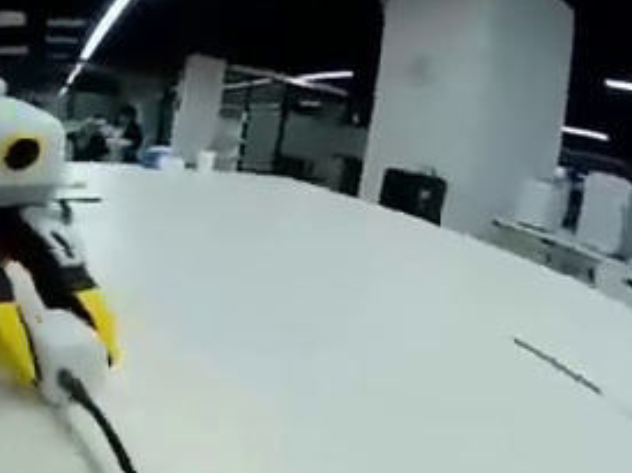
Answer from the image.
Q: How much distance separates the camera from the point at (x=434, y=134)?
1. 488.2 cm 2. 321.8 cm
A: 2
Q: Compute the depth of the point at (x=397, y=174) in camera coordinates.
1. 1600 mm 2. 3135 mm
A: 2
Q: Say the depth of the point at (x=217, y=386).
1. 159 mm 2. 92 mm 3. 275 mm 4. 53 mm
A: 3
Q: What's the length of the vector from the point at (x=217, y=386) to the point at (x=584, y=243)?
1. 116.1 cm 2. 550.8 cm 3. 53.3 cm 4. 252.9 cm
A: 4
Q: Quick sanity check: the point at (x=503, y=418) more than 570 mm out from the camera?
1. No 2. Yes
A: 1
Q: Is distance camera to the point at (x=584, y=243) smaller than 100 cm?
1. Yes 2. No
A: 2
